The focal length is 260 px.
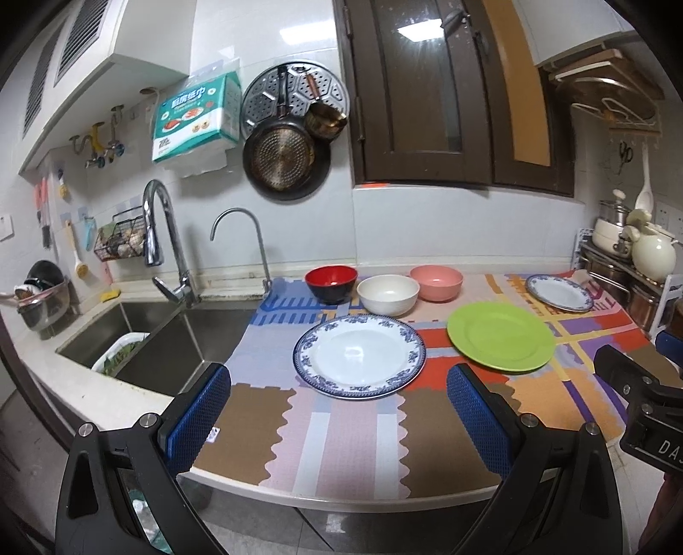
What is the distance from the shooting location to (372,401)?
1.105ft

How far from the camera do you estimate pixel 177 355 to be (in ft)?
2.09

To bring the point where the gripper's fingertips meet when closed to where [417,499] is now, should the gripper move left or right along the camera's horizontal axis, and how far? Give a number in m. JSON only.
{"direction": "right", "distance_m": 0.082}

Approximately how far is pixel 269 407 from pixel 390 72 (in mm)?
813

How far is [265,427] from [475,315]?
0.43m

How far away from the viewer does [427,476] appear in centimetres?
22.1

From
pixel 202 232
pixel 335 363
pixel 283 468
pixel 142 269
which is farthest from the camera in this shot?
pixel 142 269

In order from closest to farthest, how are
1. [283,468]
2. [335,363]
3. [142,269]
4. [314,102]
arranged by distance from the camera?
[283,468] < [335,363] < [314,102] < [142,269]

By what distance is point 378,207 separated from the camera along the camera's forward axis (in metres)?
0.64

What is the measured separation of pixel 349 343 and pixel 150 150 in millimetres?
855

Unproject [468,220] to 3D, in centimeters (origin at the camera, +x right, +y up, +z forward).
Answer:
(34.6, 18.5, 62.0)

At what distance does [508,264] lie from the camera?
0.64 m

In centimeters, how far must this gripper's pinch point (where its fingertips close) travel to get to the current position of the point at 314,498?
20.2

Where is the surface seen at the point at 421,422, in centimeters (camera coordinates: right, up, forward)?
(10.5, -16.8, 29.2)

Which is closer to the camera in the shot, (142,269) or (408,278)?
(408,278)

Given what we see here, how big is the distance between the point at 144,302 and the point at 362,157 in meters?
0.89

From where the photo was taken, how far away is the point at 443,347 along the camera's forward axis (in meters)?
0.42

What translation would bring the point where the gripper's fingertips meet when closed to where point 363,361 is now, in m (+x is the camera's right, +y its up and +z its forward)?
(0.040, -0.081, 0.283)

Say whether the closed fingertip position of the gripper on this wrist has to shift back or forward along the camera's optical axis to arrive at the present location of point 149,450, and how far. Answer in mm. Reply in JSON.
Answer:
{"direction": "back", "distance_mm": 81}

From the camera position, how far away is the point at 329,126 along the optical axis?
502mm

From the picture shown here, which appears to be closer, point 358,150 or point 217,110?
point 217,110

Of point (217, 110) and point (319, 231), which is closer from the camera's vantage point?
point (217, 110)

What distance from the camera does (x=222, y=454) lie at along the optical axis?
259mm

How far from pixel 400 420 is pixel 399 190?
20.65 inches

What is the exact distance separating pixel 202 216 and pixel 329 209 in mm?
384

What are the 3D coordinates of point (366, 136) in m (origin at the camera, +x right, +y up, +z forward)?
(0.075, 0.410, 0.611)

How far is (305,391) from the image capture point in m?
0.36
